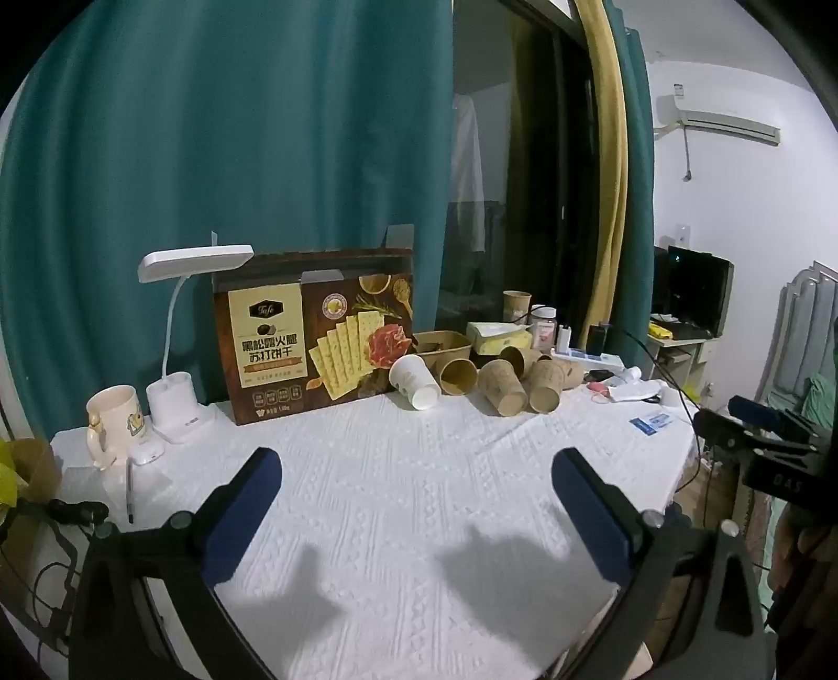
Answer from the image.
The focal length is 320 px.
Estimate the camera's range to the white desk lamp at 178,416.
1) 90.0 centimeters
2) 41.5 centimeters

2

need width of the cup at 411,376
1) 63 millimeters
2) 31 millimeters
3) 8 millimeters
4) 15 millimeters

1

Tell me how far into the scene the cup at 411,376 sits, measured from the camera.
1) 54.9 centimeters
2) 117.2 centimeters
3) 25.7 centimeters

1

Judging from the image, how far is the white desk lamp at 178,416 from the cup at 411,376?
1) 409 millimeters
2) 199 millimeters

1

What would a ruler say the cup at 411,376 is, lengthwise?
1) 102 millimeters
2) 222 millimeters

1

